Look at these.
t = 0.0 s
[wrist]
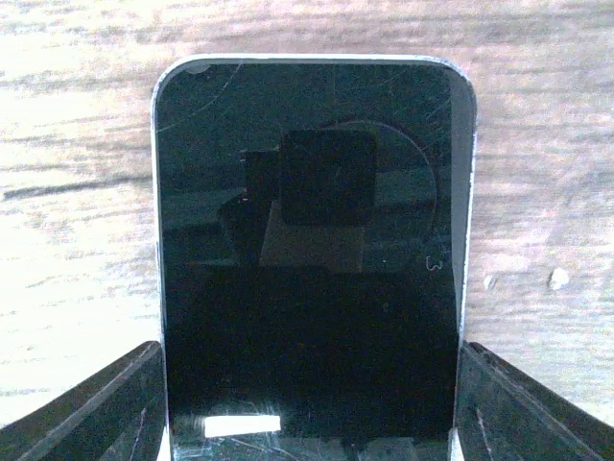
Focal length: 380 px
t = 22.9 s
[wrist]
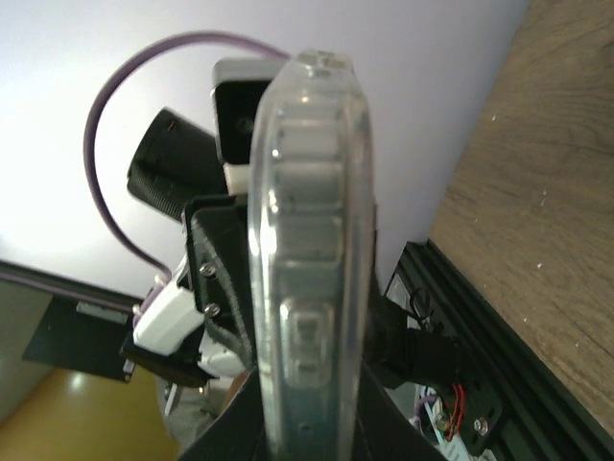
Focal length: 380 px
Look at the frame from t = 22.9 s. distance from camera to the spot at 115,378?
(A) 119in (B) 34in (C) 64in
B
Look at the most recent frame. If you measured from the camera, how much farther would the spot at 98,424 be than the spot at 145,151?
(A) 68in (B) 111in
B
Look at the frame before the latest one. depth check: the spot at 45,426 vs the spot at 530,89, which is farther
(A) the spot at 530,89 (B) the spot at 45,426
A
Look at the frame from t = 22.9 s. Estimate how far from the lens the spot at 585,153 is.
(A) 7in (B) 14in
B
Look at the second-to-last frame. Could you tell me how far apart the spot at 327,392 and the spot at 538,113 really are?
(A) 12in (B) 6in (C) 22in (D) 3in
D
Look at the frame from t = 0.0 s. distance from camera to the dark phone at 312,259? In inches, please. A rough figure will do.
3in
